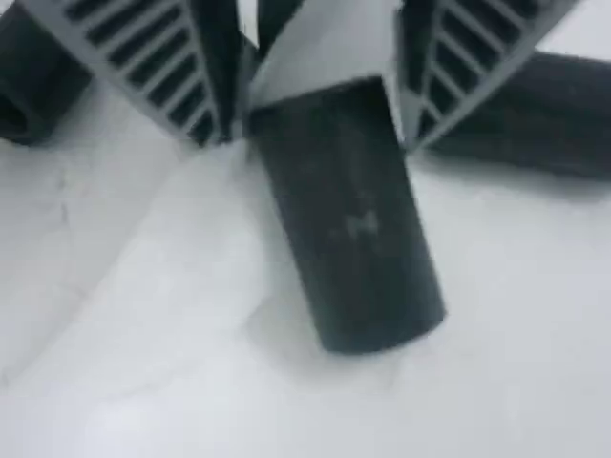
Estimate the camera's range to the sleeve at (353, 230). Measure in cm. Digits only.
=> 10.7
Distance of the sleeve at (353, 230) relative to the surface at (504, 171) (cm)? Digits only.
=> 6.7
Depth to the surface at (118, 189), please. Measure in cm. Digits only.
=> 14.9
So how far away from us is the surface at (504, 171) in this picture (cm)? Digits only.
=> 14.3
